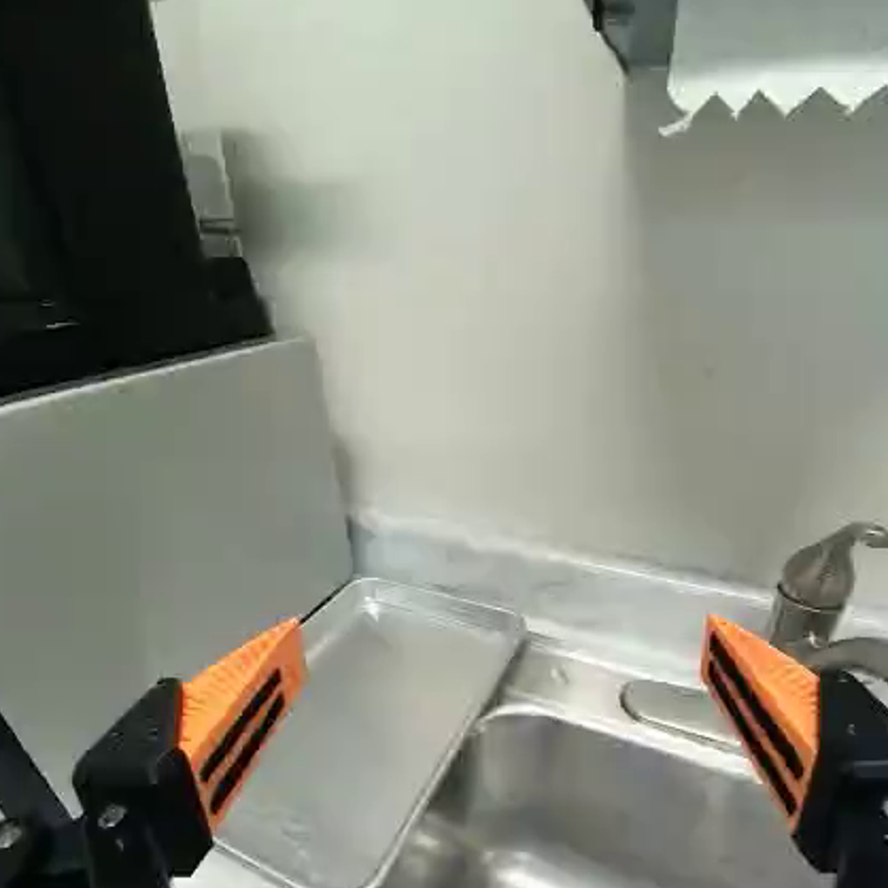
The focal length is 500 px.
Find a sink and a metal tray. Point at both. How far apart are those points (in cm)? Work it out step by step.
Sink: pixel (629, 846), depth ≈ 48.2 cm
Metal tray: pixel (385, 729), depth ≈ 46.2 cm
Difference across the image ≈ 26.0 cm
Depth difference = 48.2 - 46.2 = 2.0 cm
Straight-line distance = sqrt(difference across the image^2 + depth difference^2) = sqrt(26.0^2 + 2.0^2) = 26.1 cm
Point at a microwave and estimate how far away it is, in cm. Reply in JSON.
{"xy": [143, 547], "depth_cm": 37.0}
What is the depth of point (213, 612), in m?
0.445
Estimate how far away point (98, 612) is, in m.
0.349
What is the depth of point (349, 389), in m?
0.592
